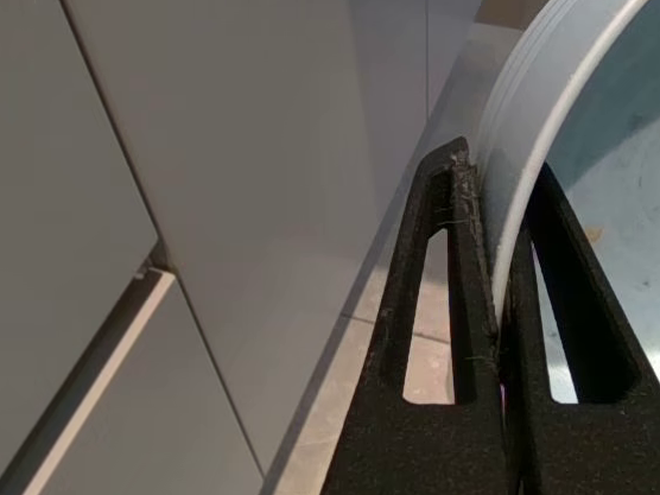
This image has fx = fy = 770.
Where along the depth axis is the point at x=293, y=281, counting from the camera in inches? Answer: approximately 25.2 inches
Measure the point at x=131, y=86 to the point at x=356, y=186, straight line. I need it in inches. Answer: approximately 15.5 inches
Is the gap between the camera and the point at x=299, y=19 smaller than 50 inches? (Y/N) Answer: Y
